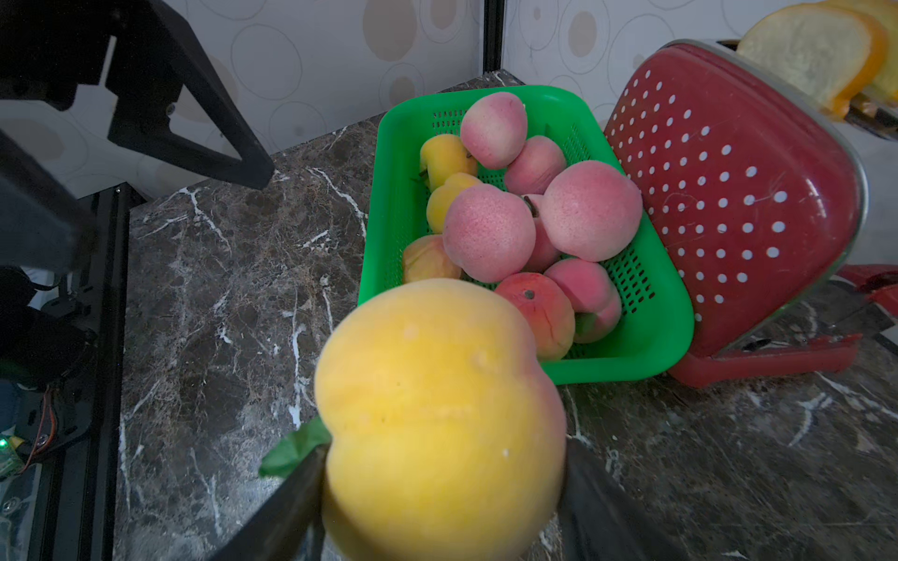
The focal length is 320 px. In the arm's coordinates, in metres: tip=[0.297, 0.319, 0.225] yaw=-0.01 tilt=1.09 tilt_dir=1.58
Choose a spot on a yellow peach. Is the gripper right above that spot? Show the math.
Yellow peach: at (437, 412)
Where the gripper would land: (449, 457)
Error right in the picture ≈ -0.002 m
Error up in the picture ≈ 0.004 m
Picture right, in the arm's axes = (cos(yaw), sin(yaw)) = (cos(-0.01), sin(-0.01)) = (1.000, -0.010)
Picture up, in the arm's axes = (-sin(yaw), cos(yaw)) = (0.010, 1.000)
Move = error right × picture right + error up × picture up = -0.002 × (1.000, -0.010) + 0.004 × (0.010, 1.000) = (-0.002, 0.004) m
Goal = tip + move = (0.297, 0.319) + (-0.002, 0.004) = (0.295, 0.323) m
Length of the move = √((-0.002)² + 0.004²) = 0.004 m
Lined up (within 0.02 m)? 0.004 < 0.02, so yes
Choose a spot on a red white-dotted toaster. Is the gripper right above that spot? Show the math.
Red white-dotted toaster: at (728, 194)
Where the gripper would land: (449, 457)
Error right in the picture ≈ 0.195 m
Error up in the picture ≈ 0.161 m
Picture right, in the arm's axes = (cos(yaw), sin(yaw)) = (cos(-0.01), sin(-0.01)) = (1.000, -0.010)
Picture up, in the arm's axes = (-sin(yaw), cos(yaw)) = (0.010, 1.000)
Move = error right × picture right + error up × picture up = 0.195 × (1.000, -0.010) + 0.161 × (0.010, 1.000) = (0.197, 0.159) m
Goal = tip + move = (0.297, 0.319) + (0.197, 0.159) = (0.494, 0.478) m
Length of the move = √(0.197² + 0.159²) = 0.253 m
Lined up (within 0.02 m)? 0.253 ≥ 0.02, so no
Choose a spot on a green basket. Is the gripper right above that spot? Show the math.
Green basket: at (673, 315)
Where the gripper would land: (449, 457)
Error right in the picture ≈ 0.169 m
Error up in the picture ≈ 0.107 m
Picture right, in the arm's axes = (cos(yaw), sin(yaw)) = (cos(-0.01), sin(-0.01)) = (1.000, -0.010)
Picture up, in the arm's axes = (-sin(yaw), cos(yaw)) = (0.010, 1.000)
Move = error right × picture right + error up × picture up = 0.169 × (1.000, -0.010) + 0.107 × (0.010, 1.000) = (0.170, 0.105) m
Goal = tip + move = (0.297, 0.319) + (0.170, 0.105) = (0.467, 0.424) m
Length of the move = √(0.170² + 0.105²) = 0.200 m
Lined up (within 0.02 m)? 0.200 ≥ 0.02, so no
